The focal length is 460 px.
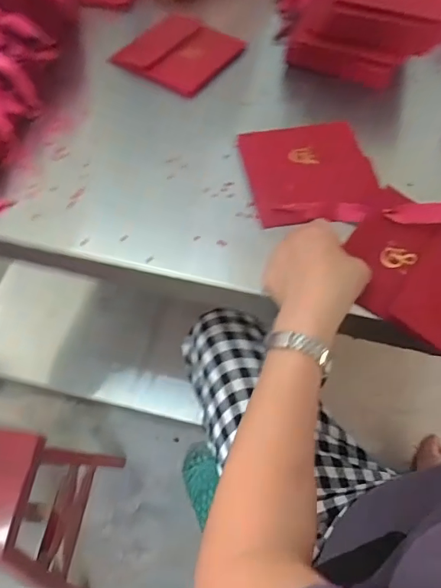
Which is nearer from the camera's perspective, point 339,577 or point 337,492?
point 339,577

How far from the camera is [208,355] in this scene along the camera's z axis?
1.874ft

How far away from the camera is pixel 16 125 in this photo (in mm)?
537

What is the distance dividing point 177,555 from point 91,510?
21.7 cm

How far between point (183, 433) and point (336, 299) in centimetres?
87.5

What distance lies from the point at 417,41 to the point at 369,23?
0.069 m

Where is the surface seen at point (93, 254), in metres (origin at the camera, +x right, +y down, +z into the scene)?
(-0.128, -0.040, 0.464)

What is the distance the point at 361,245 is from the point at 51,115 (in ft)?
1.333

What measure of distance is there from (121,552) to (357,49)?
41.50 inches

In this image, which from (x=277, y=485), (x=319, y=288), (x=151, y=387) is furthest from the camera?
(x=151, y=387)

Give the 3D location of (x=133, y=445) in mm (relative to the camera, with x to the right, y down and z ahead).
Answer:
(-213, 371, 1123)

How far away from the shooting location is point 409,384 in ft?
3.390

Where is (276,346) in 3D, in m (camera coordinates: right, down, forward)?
(0.043, 0.040, 0.354)

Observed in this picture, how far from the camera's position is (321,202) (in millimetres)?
492

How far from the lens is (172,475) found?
1118 millimetres

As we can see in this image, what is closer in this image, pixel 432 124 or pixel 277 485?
pixel 277 485

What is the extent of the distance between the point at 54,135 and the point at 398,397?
877 mm

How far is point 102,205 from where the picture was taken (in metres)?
0.500

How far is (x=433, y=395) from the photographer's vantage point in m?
1.027

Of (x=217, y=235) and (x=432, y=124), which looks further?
(x=432, y=124)

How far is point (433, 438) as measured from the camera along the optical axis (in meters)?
0.994

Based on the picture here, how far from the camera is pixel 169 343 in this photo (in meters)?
1.039

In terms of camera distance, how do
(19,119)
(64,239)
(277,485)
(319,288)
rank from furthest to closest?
(19,119)
(64,239)
(319,288)
(277,485)
